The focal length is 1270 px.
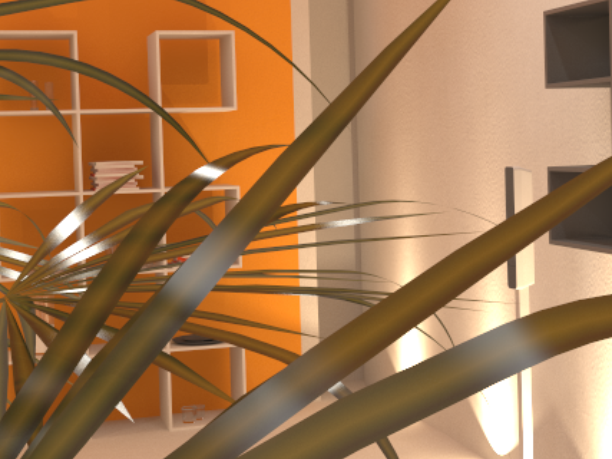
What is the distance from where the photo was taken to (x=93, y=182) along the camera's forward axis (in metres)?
6.50

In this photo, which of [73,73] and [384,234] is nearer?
[73,73]

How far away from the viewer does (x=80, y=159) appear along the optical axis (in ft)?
20.7

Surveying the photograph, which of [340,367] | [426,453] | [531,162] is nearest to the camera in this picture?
[340,367]

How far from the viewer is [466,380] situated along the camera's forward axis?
64 centimetres

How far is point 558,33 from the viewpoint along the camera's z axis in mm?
4224

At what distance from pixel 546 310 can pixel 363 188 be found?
6658mm

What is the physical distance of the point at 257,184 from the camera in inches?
31.9

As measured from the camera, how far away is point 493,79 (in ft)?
17.5

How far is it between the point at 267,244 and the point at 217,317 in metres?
5.70

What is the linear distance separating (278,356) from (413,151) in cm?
516

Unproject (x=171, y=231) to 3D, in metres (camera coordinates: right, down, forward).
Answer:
(-0.71, 0.01, 6.83)

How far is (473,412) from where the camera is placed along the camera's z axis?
5.75 meters

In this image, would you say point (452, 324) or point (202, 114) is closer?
point (452, 324)

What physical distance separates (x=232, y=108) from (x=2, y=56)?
5.23 meters

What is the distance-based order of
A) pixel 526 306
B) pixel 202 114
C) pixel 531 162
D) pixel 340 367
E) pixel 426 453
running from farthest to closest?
1. pixel 202 114
2. pixel 426 453
3. pixel 531 162
4. pixel 526 306
5. pixel 340 367

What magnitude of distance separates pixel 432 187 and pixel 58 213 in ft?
6.44

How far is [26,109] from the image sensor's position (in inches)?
260

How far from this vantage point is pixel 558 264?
480cm

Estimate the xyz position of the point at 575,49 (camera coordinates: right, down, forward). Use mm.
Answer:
(914, -611, 4243)

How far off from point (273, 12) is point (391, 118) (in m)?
0.88

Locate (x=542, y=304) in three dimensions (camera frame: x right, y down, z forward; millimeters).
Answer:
(930, 297, 4960)

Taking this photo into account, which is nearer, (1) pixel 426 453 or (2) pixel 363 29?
(1) pixel 426 453
